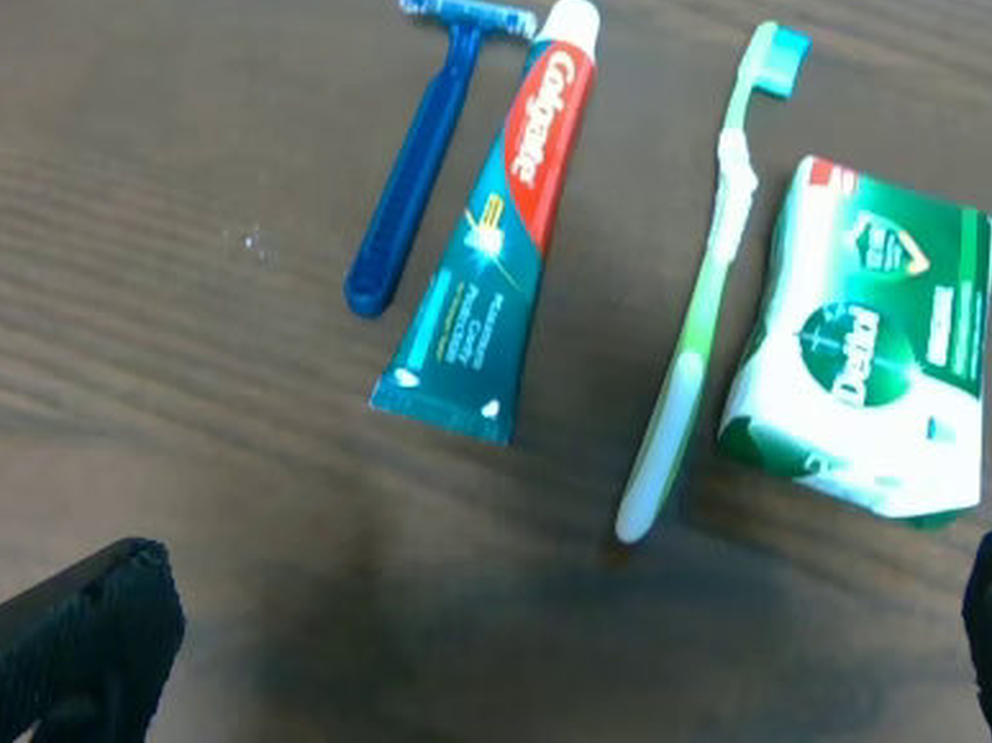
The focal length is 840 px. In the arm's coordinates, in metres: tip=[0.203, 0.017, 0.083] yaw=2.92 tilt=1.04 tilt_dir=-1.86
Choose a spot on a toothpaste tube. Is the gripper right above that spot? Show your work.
Toothpaste tube: pixel (452, 380)
Going straight down, the gripper lands at: (495, 693)
Offset right in the picture ≈ -0.014 m
Offset up in the picture ≈ 0.068 m
Picture right, in the arm's axes = (cos(yaw), sin(yaw)) = (cos(2.92), sin(2.92)) = (-0.976, 0.220)
Picture up, in the arm's axes = (-sin(yaw), cos(yaw)) = (-0.220, -0.976)
Move = offset right * picture right + offset up * picture up = -0.014 * (-0.976, 0.220) + 0.068 * (-0.220, -0.976) = (-0.001, -0.069) m
New position = tip + move = (0.203, 0.017) + (-0.001, -0.069) = (0.202, -0.052) m
Distance to move = sqrt((-0.001)^2 + (-0.069)^2) = 0.069 m
Lined up (within 0.02 m)? 0.069 >= 0.02, so no
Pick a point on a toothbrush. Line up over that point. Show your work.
Toothbrush: pixel (777, 49)
Going straight down, the gripper lands at: (495, 693)
Offset right in the picture ≈ 0.085 m
Offset up in the picture ≈ 0.195 m
Picture right, in the arm's axes = (cos(yaw), sin(yaw)) = (cos(2.92), sin(2.92)) = (-0.976, 0.220)
Picture up, in the arm's axes = (-sin(yaw), cos(yaw)) = (-0.220, -0.976)
Move = offset right * picture right + offset up * picture up = 0.085 * (-0.976, 0.220) + 0.195 * (-0.220, -0.976) = (-0.126, -0.172) m
New position = tip + move = (0.203, 0.017) + (-0.126, -0.172) = (0.077, -0.155) m
Distance to move = sqrt((-0.126)^2 + (-0.172)^2) = 0.213 m
Lined up before the move (within 0.02 m)? 0.213 >= 0.02, so no
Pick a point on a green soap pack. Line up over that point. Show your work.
Green soap pack: pixel (857, 398)
Going straight down, the gripper lands at: (495, 693)
Offset right in the picture ≈ 0.077 m
Offset up in the picture ≈ 0.057 m
Picture right, in the arm's axes = (cos(yaw), sin(yaw)) = (cos(2.92), sin(2.92)) = (-0.976, 0.220)
Picture up, in the arm's axes = (-sin(yaw), cos(yaw)) = (-0.220, -0.976)
Move = offset right * picture right + offset up * picture up = 0.077 * (-0.976, 0.220) + 0.057 * (-0.220, -0.976) = (-0.088, -0.039) m
New position = tip + move = (0.203, 0.017) + (-0.088, -0.039) = (0.115, -0.022) m
Distance to move = sqrt((-0.088)^2 + (-0.039)^2) = 0.096 m
Lined up before the move (within 0.02 m)? 0.096 >= 0.02, so no
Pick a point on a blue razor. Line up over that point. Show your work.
Blue razor: pixel (475, 16)
Going straight down, the gripper lands at: (495, 693)
Offset right in the picture ≈ -0.016 m
Offset up in the picture ≈ 0.198 m
Picture right, in the arm's axes = (cos(yaw), sin(yaw)) = (cos(2.92), sin(2.92)) = (-0.976, 0.220)
Picture up, in the arm's axes = (-sin(yaw), cos(yaw)) = (-0.220, -0.976)
Move = offset right * picture right + offset up * picture up = -0.016 * (-0.976, 0.220) + 0.198 * (-0.220, -0.976) = (-0.028, -0.197) m
New position = tip + move = (0.203, 0.017) + (-0.028, -0.197) = (0.175, -0.180) m
Distance to move = sqrt((-0.028)^2 + (-0.197)^2) = 0.199 m
Lined up before the move (within 0.02 m)? 0.199 >= 0.02, so no
